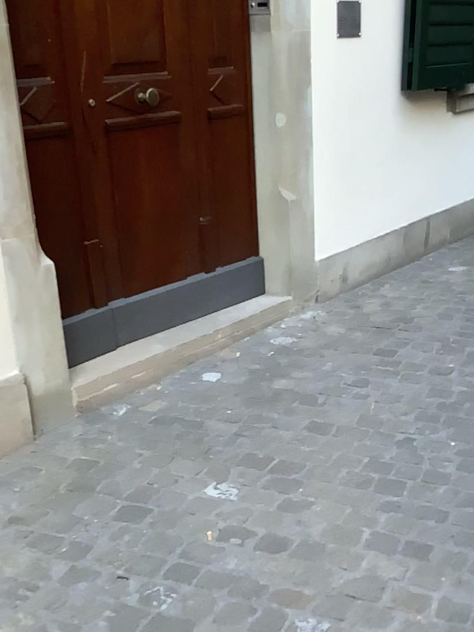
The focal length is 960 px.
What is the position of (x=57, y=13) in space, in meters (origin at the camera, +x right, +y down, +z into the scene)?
(-0.58, -0.98, 3.29)

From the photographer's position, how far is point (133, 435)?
3.09m

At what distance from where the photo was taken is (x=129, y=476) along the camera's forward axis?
282 cm

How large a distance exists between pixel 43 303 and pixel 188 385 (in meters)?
0.65

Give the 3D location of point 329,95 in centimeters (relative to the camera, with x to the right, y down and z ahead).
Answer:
(41, -97, 433)

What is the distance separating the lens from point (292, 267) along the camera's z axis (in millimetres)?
4288

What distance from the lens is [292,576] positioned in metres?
2.29

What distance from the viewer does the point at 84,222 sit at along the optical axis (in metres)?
3.49

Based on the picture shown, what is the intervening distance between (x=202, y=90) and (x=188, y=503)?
1.90m

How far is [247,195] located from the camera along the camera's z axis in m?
4.26

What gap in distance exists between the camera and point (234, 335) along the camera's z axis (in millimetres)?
3977

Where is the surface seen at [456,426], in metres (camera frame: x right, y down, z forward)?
(0.72, 0.36, 3.13)

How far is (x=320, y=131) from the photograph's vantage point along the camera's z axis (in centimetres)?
429

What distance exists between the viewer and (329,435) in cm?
307
